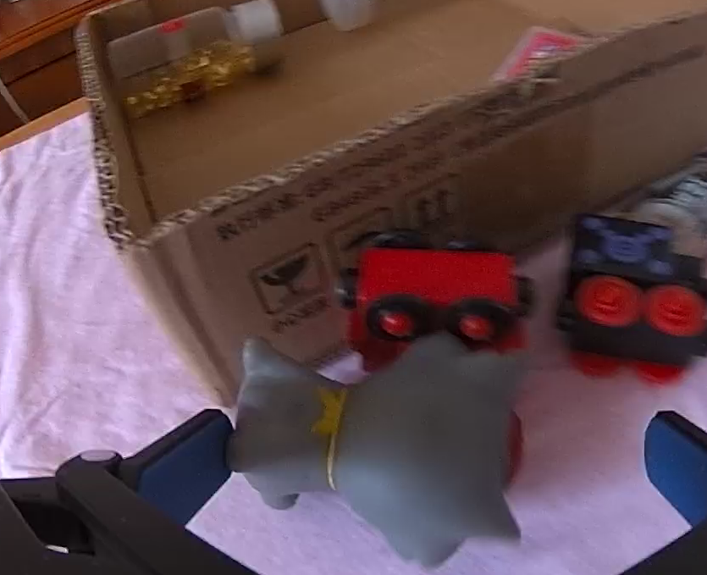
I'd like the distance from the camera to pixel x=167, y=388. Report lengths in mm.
I'd estimate 219 mm.
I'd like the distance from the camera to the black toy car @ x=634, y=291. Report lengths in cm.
18.1 cm from the camera.
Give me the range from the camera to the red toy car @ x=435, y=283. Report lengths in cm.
Its depth is about 17.0 cm.
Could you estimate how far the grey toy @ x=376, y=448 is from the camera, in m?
0.132 m, roughly.
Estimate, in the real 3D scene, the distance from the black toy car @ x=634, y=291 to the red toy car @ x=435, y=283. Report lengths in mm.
65 mm
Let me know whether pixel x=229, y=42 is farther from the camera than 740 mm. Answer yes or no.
no
